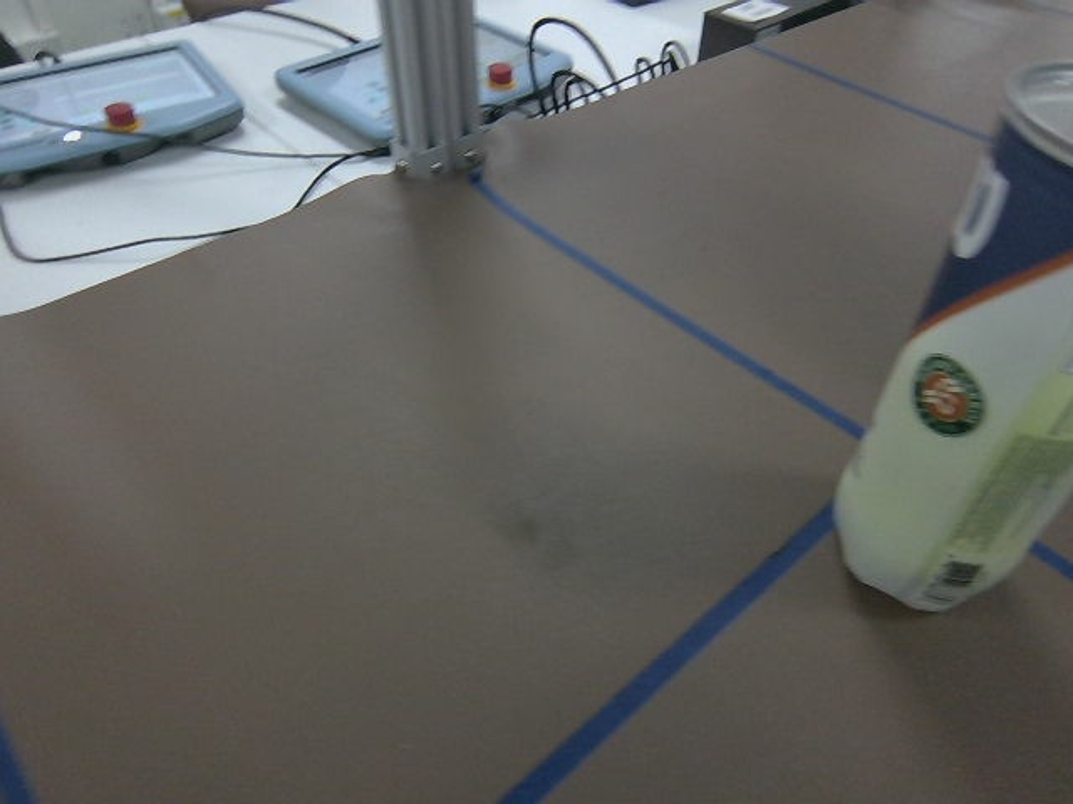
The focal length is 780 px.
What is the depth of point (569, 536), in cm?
38.9
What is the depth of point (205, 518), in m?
0.387
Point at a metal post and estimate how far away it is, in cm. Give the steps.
Pixel: (430, 51)
Edges: (392, 89), (475, 82)
Size in the image = √((475 − 392)² + (89 − 82)²) = 83 px
Real size ≈ 5.9 cm
Depth = focal length × real size ÷ size in the image = 780 × 5.9 ÷ 83 = 55.4 cm
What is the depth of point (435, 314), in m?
0.483
